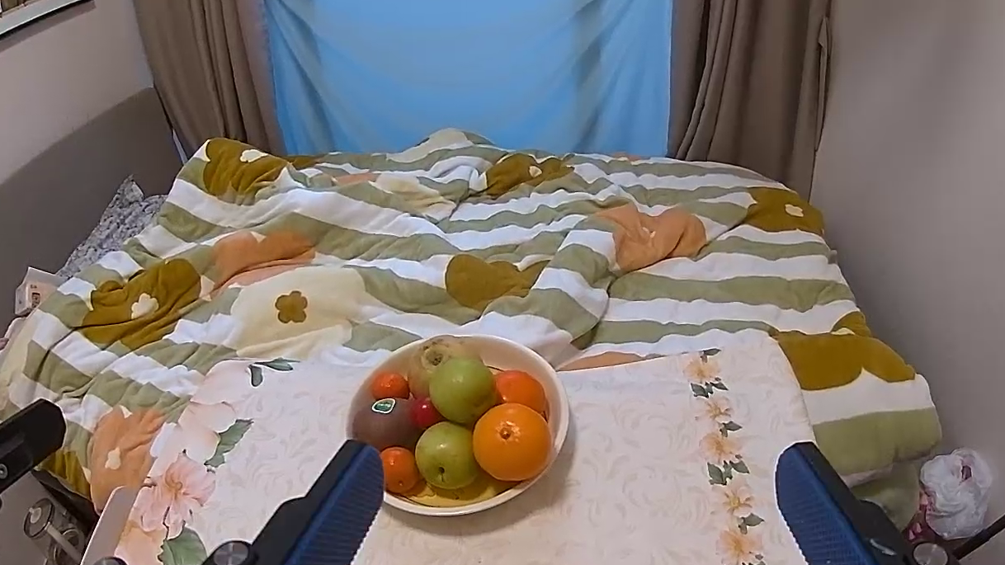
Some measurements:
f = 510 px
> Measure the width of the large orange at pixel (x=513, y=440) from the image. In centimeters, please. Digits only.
5.8
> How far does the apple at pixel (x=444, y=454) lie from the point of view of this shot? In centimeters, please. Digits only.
36.7
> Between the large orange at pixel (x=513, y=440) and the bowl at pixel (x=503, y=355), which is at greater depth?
bowl
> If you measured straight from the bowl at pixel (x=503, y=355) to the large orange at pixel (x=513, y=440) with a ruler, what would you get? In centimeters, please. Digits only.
14.4
